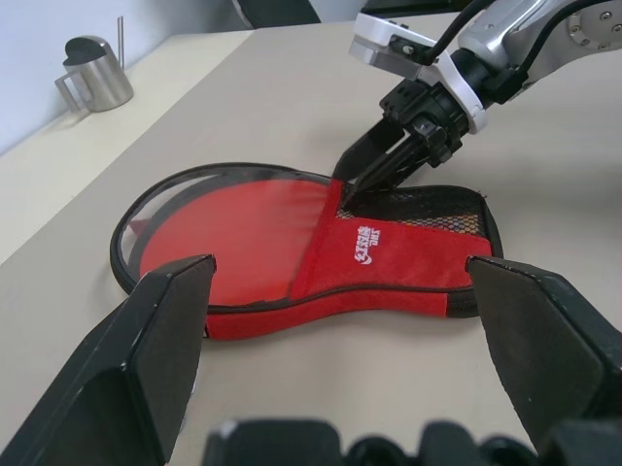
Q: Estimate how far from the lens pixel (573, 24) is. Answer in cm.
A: About 22.4 centimeters
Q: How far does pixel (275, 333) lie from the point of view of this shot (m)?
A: About 0.241 meters
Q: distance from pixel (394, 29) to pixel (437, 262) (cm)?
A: About 14.2 centimeters
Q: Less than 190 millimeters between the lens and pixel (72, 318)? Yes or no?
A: No
